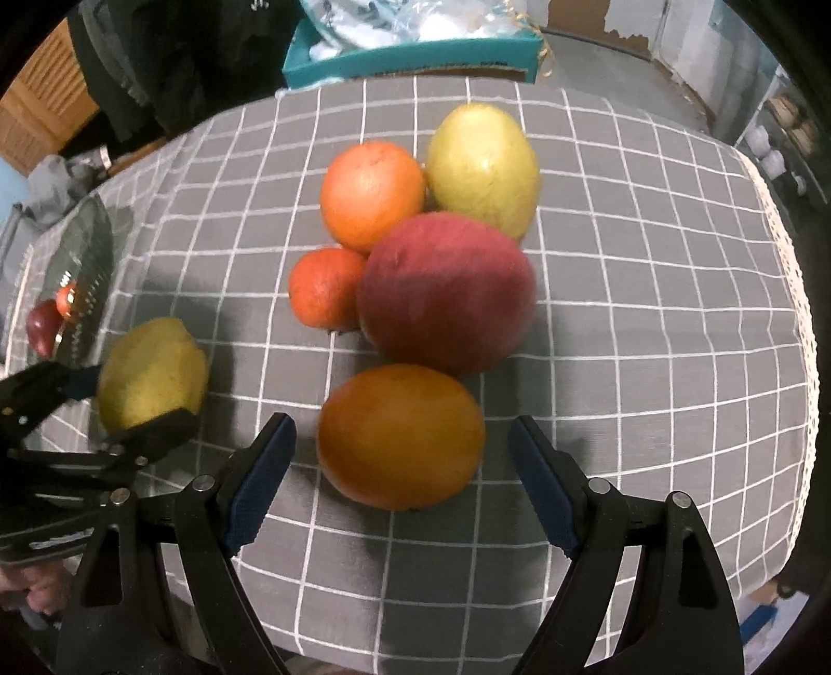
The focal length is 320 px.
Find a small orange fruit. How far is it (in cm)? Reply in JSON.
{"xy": [324, 277], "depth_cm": 14.1}
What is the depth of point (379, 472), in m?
0.095
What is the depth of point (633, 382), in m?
0.144
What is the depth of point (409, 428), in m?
0.097
